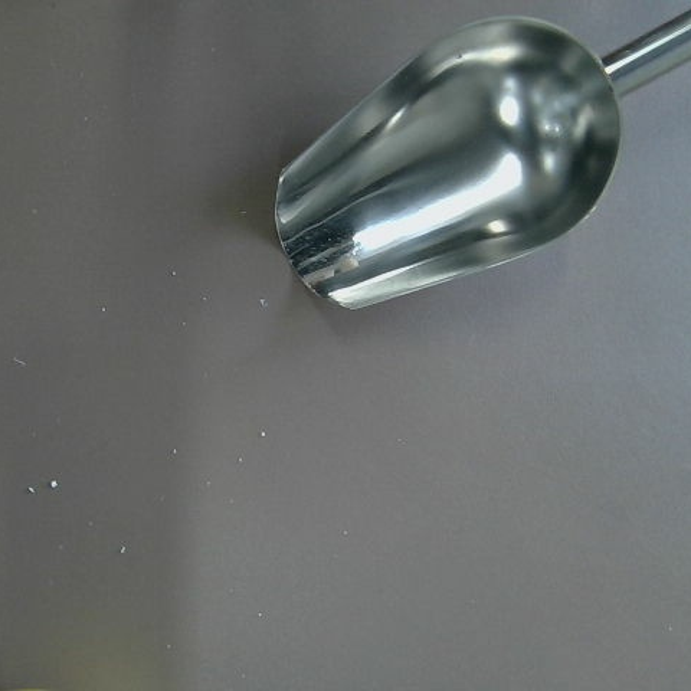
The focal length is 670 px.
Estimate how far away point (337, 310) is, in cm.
32.1
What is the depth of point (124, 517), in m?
0.321
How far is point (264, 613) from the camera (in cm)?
32.3
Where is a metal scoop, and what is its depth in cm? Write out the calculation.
Pixel: (478, 154)
Edges: (455, 34), (565, 231)
Apparent size = sqrt((565 - 455)^2 + (231 - 34)^2) = 226 px
True size: about 9.6 cm
Distance = focal length * true size / apparent size = 670 * 9.6 / 226 = 28.5 cm
